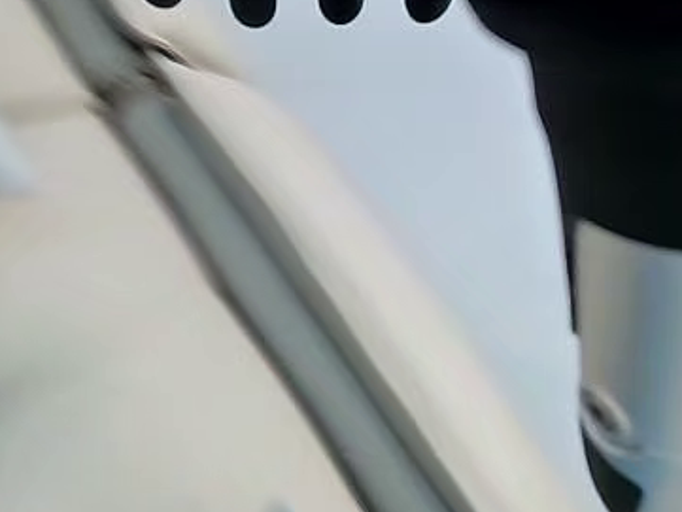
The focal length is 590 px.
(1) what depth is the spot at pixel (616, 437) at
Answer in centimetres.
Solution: roughly 8.4cm
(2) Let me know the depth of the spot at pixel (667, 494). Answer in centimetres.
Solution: roughly 8.5cm
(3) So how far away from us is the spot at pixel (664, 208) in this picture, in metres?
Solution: roughly 0.062m
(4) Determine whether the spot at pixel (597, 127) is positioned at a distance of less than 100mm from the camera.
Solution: yes
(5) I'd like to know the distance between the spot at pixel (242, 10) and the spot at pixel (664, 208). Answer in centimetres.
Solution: roughly 16.2cm
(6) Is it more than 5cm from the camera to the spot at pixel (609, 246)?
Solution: yes
